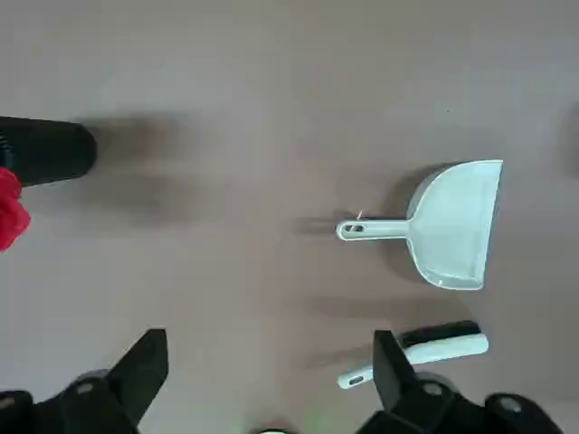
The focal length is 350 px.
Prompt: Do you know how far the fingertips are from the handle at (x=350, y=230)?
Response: 17.4in, roughly.

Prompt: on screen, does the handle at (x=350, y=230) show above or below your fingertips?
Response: The handle at (x=350, y=230) appears above the fingertips in the shot.

